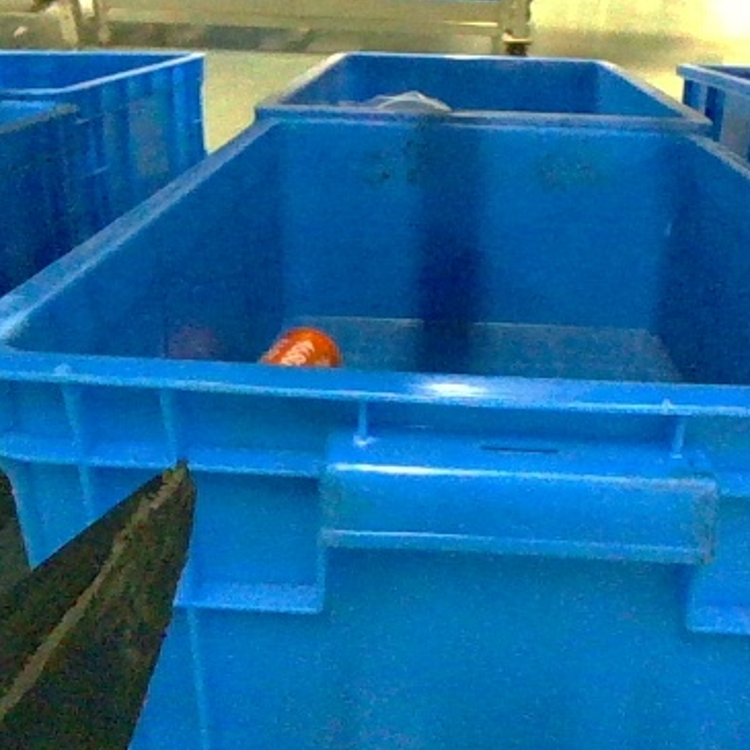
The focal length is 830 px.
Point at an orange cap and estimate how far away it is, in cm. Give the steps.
Pixel: (303, 348)
Opposite edges: (270, 347), (338, 347)
Apparent span = 338 - 270 = 68 px
Actual span ~ 4.3 cm
Distance from the camera = focal length * actual span / apparent span = 830 * 4.3 / 68 = 52.5 cm
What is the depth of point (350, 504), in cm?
21.3
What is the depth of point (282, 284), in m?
0.621
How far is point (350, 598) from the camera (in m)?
0.242
